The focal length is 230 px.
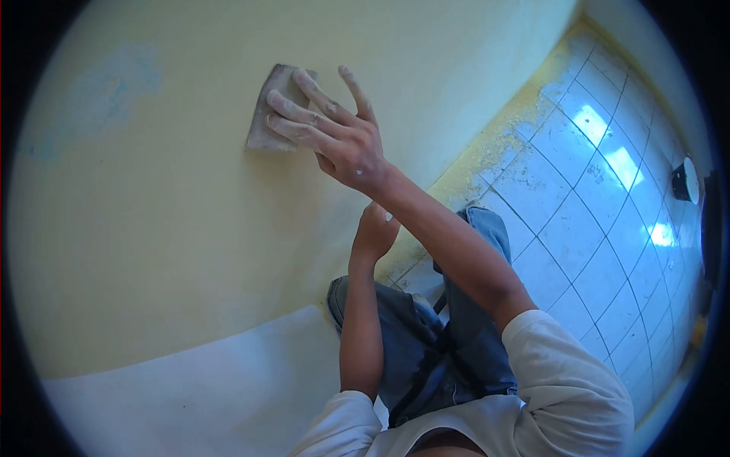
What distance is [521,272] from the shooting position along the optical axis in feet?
2.63

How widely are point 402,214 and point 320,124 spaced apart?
0.16 meters

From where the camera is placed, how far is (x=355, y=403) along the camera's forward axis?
301 mm

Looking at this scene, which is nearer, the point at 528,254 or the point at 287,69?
the point at 287,69

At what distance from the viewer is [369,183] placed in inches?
11.37

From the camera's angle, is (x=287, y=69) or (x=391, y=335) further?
(x=391, y=335)

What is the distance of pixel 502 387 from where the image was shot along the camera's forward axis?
0.994ft

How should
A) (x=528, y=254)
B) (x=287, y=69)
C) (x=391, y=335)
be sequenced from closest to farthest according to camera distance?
(x=287, y=69) < (x=391, y=335) < (x=528, y=254)

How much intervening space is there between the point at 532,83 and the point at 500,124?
0.34 m

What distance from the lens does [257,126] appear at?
0.714ft

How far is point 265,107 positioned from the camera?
207mm

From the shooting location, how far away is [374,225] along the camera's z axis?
398mm

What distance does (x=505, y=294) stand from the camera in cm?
25.4

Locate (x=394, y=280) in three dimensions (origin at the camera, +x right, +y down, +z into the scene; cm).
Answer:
(14.0, 22.7, 102.7)

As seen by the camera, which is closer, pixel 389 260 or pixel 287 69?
pixel 287 69

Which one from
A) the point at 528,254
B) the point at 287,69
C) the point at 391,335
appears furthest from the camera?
the point at 528,254

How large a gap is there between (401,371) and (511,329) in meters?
0.26

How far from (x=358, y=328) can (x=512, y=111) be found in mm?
1097

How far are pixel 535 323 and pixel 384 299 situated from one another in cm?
30.5

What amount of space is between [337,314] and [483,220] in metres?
0.33

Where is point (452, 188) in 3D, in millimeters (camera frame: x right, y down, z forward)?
(376, -173, 927)

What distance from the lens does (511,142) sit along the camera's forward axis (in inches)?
32.74

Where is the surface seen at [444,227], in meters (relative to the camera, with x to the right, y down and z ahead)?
(0.108, -0.004, 0.299)
